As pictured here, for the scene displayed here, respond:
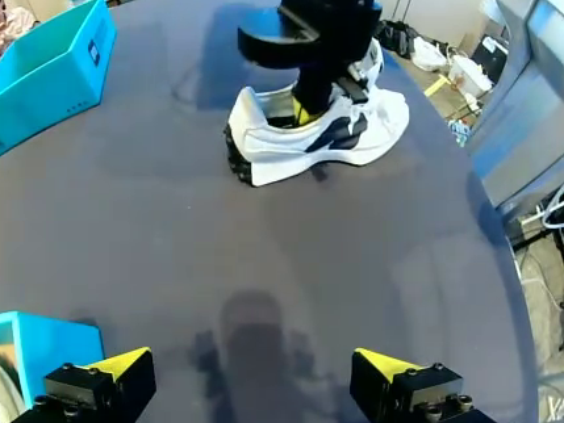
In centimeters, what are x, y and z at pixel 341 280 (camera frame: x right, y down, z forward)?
(7.1, 8.0, 31.7)

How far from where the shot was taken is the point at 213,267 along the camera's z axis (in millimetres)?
310

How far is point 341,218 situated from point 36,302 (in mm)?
442

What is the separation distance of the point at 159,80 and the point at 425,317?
0.585 meters

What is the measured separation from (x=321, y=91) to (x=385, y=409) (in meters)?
0.272

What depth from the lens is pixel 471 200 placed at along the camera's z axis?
0.396m

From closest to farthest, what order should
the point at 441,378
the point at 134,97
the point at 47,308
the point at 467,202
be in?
the point at 441,378, the point at 47,308, the point at 467,202, the point at 134,97

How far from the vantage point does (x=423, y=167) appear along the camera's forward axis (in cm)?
41.0

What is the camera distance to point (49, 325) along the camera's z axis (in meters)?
0.175

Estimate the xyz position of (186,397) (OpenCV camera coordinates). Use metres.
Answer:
(-0.102, 0.201, 0.240)

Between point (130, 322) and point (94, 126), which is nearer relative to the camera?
point (130, 322)

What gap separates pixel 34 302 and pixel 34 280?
3.4 cm

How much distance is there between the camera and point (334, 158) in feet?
1.256

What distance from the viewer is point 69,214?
322 millimetres

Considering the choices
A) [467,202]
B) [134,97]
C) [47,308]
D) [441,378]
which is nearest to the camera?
[441,378]

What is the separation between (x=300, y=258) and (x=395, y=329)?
147 mm

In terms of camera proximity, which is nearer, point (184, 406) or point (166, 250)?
point (184, 406)

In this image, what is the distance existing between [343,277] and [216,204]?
0.597 ft

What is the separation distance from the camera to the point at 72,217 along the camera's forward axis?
32.0 centimetres

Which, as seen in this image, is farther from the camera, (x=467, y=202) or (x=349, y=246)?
(x=467, y=202)

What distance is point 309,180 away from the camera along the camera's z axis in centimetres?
37.4

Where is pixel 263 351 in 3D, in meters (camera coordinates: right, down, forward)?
(-0.018, 0.151, 0.274)

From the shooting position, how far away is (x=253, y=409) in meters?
0.243
